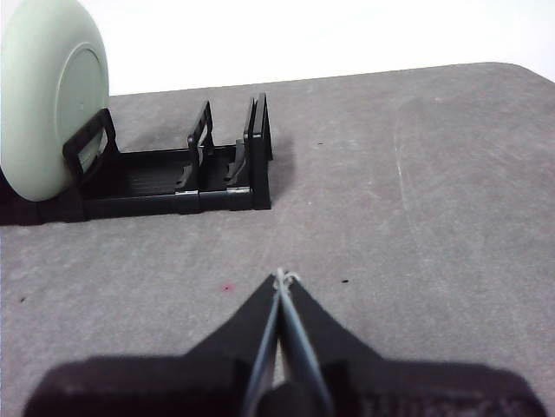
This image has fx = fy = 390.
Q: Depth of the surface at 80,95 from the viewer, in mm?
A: 374 mm
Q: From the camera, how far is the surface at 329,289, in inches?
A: 11.3 in
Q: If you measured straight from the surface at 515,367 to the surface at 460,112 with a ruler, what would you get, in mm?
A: 399 mm
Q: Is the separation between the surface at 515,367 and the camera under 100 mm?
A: no
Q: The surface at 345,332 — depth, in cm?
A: 9.1 cm
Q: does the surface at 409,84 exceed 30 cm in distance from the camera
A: yes
